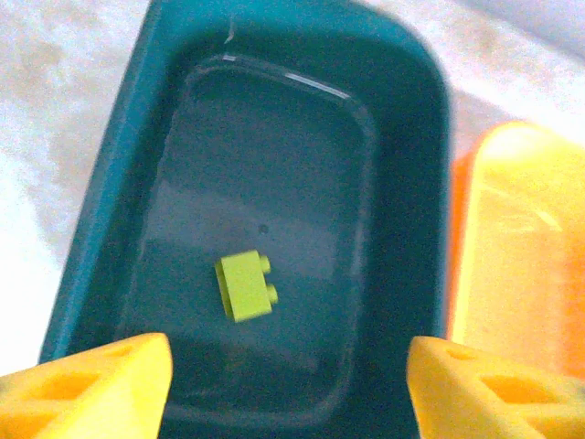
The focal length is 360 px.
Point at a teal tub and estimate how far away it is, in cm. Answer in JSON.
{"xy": [420, 137], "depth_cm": 21.2}
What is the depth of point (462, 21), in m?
0.314
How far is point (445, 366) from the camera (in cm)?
7.4
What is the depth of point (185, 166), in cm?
21.1
